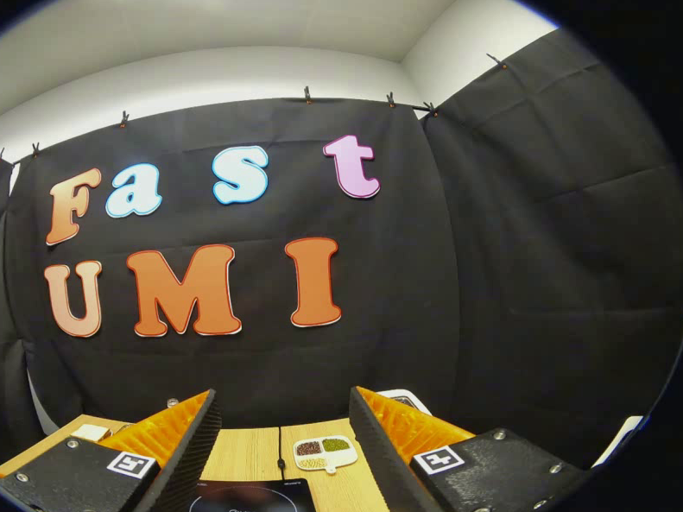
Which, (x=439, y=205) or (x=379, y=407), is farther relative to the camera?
(x=439, y=205)

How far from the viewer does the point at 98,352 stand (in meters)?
0.597

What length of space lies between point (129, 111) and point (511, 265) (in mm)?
1752

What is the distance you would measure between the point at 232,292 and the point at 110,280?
43.1 centimetres

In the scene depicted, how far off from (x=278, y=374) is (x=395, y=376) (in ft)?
1.275

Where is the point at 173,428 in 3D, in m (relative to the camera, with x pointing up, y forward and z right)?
(-0.084, 0.079, -0.067)

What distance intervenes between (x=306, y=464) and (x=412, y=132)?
136.2 cm

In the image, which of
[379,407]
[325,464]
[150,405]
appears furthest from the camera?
[150,405]

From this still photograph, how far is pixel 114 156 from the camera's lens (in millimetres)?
736

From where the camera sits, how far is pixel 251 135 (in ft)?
2.935

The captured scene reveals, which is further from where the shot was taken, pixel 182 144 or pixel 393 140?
pixel 393 140

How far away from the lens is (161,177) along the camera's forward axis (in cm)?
77.7

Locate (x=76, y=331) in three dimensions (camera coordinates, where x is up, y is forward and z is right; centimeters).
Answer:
(-28.7, 58.3, -89.1)

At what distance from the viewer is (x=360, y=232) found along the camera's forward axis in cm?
90.3

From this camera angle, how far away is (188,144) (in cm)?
82.9

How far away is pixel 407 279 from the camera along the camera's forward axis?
2.986 feet

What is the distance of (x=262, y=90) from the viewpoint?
3.454 ft

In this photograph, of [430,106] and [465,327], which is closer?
[465,327]

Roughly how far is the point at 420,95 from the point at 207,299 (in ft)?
4.965

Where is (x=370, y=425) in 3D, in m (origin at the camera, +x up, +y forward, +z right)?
(-0.084, 0.101, 0.018)

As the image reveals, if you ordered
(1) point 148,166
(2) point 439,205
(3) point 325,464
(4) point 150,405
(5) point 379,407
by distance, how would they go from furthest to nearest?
1. (2) point 439,205
2. (1) point 148,166
3. (4) point 150,405
4. (3) point 325,464
5. (5) point 379,407

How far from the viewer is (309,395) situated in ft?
2.486

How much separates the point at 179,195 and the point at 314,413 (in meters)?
0.932
